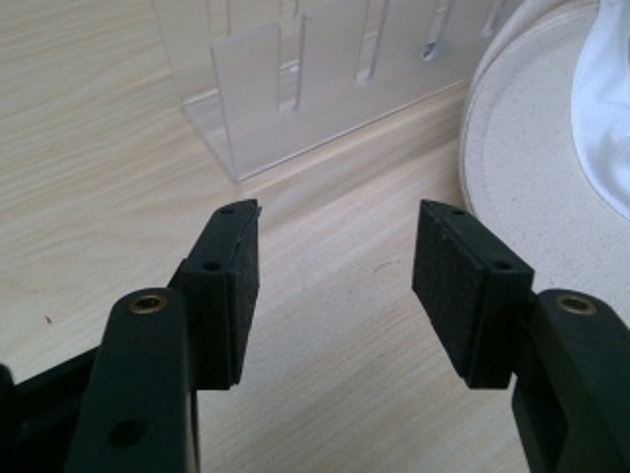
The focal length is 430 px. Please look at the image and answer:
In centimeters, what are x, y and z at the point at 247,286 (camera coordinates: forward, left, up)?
(9.3, 1.5, -1.1)

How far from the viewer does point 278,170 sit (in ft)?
0.657

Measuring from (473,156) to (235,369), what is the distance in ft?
0.448

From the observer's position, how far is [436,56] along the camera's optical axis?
20.5 centimetres

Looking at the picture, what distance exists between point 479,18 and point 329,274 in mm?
143

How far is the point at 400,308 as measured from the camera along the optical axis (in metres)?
0.162

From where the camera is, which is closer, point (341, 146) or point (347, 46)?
point (347, 46)

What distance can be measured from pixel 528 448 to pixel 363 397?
0.076m

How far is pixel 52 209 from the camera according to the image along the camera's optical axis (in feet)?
0.608

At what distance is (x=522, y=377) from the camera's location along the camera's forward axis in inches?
3.03

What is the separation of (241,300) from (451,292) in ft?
0.144

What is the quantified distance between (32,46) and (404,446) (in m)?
0.293

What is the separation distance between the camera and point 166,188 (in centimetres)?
19.3

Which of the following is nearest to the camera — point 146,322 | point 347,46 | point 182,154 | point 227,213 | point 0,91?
point 146,322

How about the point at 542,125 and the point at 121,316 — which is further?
the point at 542,125

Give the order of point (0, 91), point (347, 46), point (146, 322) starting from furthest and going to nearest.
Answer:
point (0, 91) > point (347, 46) > point (146, 322)

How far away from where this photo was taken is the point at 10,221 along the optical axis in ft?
0.595

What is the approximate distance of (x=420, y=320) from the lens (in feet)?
0.522

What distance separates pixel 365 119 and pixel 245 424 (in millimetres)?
148

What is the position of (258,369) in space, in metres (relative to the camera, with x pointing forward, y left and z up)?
(0.148, 0.019, -0.046)

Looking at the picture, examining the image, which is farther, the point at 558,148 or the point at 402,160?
the point at 402,160

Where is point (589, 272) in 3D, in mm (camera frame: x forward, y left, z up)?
(160, -103, -14)

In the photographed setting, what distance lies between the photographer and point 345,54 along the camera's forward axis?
0.171m
